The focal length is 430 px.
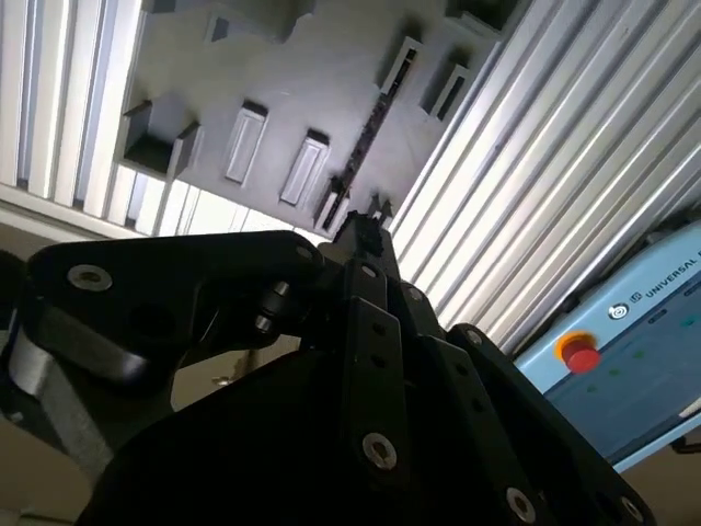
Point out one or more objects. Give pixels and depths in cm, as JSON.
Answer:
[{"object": "pendant", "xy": [615, 352], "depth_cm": 40.1}]

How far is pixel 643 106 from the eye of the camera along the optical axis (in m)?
0.31

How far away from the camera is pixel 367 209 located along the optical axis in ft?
1.11

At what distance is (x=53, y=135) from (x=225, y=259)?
11.77 inches

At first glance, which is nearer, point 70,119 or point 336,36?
point 336,36

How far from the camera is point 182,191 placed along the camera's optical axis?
335mm

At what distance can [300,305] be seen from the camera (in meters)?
0.11

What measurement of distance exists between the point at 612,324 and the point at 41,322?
0.42 metres

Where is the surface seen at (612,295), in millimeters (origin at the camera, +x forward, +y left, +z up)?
(364, -223, -28)

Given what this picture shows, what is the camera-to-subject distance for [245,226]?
354 mm

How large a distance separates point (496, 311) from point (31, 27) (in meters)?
0.42

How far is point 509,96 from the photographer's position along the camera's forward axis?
12.06 inches

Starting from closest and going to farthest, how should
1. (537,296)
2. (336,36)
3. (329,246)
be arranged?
(329,246) → (336,36) → (537,296)

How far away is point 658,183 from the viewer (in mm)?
345

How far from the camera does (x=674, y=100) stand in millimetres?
311

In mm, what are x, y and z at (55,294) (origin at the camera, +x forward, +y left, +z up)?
(66, 45, -5)

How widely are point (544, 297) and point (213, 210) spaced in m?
0.31

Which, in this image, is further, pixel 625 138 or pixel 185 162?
pixel 625 138
